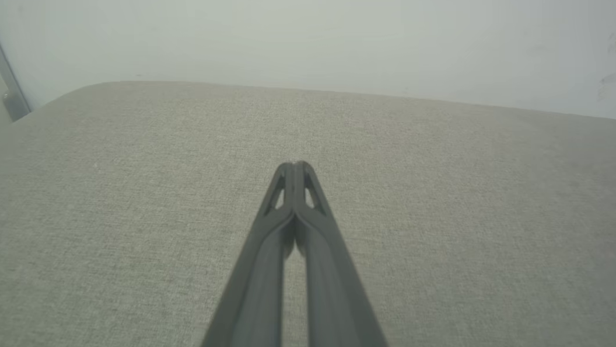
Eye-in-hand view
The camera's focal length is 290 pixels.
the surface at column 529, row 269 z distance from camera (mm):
224
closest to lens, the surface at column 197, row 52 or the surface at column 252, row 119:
surface at column 252, row 119
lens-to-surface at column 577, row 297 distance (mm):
210
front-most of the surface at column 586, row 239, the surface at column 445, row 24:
surface at column 586, row 239
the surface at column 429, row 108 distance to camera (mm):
435
